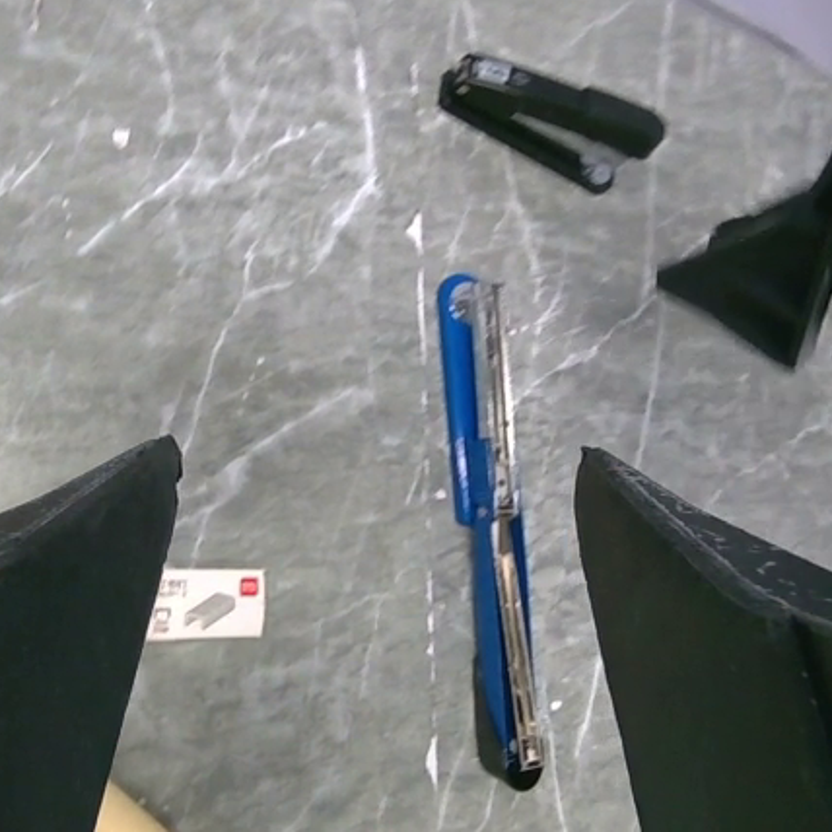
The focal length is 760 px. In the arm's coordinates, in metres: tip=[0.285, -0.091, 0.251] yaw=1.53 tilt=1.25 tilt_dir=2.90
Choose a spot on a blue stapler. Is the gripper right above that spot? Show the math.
Blue stapler: pixel (483, 481)
Where the gripper would land: (124, 545)
Offset right in the picture ≈ 0.183 m
Offset up in the picture ≈ 0.044 m
Picture right, in the arm's axes = (cos(yaw), sin(yaw)) = (cos(1.53), sin(1.53)) = (0.041, 0.999)
Picture up, in the arm's axes = (-sin(yaw), cos(yaw)) = (-0.999, 0.041)
Move = offset right × picture right + offset up × picture up = 0.183 × (0.041, 0.999) + 0.044 × (-0.999, 0.041) = (-0.036, 0.185) m
Goal = tip + move = (0.285, -0.091) + (-0.036, 0.185) = (0.249, 0.094) m
Distance to move = √((-0.036)² + 0.185²) = 0.188 m
Lined up (within 0.02 m)? 0.188 ≥ 0.02, so no
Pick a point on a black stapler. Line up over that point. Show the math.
Black stapler: pixel (535, 113)
Where the gripper would land: (124, 545)
Offset right in the picture ≈ 0.216 m
Offset up in the picture ≈ 0.285 m
Picture right, in the arm's axes = (cos(yaw), sin(yaw)) = (cos(1.53), sin(1.53)) = (0.041, 0.999)
Picture up, in the arm's axes = (-sin(yaw), cos(yaw)) = (-0.999, 0.041)
Move = offset right × picture right + offset up × picture up = 0.216 × (0.041, 0.999) + 0.285 × (-0.999, 0.041) = (-0.276, 0.227) m
Goal = tip + move = (0.285, -0.091) + (-0.276, 0.227) = (0.009, 0.136) m
Distance to move = √((-0.276)² + 0.227²) = 0.357 m
Lined up already (within 0.02 m)? 0.357 ≥ 0.02, so no
